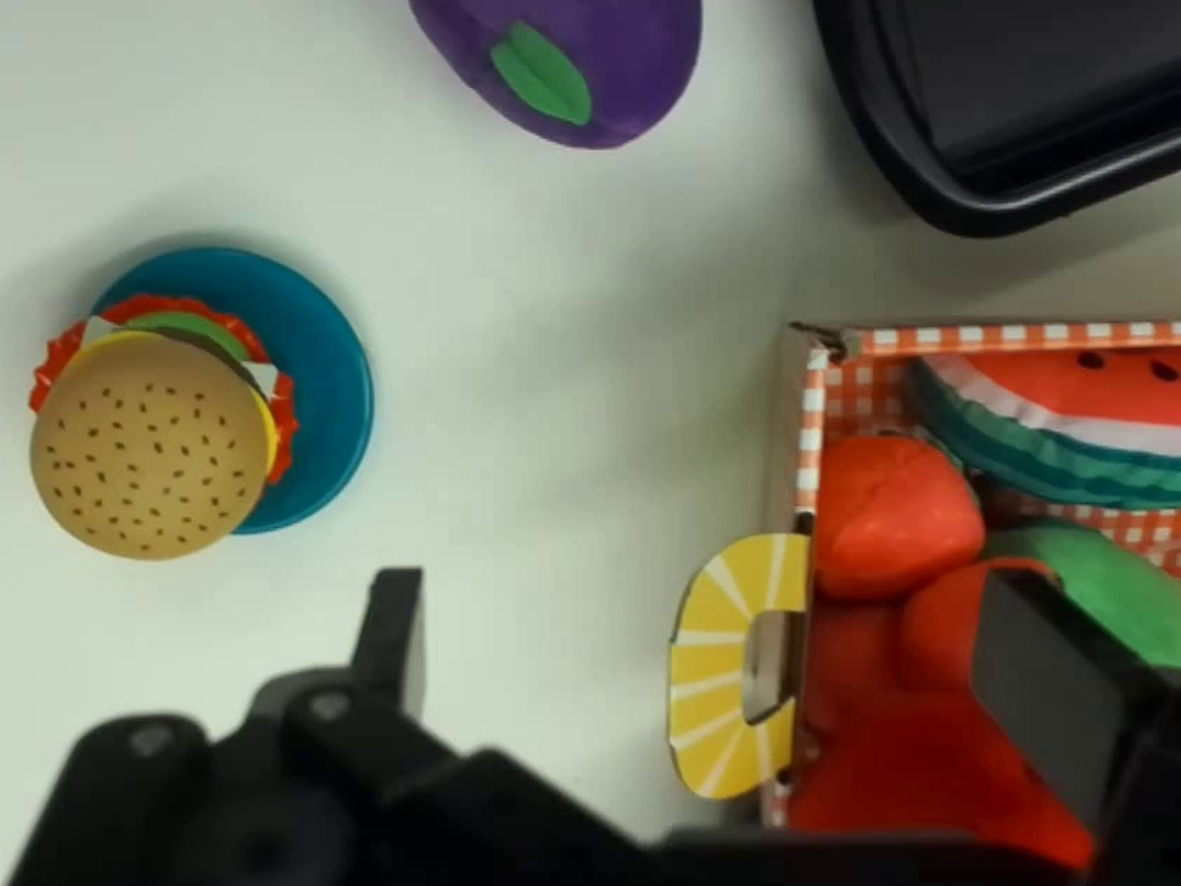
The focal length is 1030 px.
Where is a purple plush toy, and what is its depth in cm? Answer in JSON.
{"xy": [625, 27], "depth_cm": 25.8}
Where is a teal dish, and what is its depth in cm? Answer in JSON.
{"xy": [337, 397], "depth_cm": 35.0}
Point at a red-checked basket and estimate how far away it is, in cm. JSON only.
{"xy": [1081, 336], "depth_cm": 25.8}
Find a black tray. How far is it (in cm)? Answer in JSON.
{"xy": [1109, 62], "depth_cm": 32.5}
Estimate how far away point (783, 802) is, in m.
0.309
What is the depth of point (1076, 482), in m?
0.325
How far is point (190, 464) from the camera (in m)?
0.297
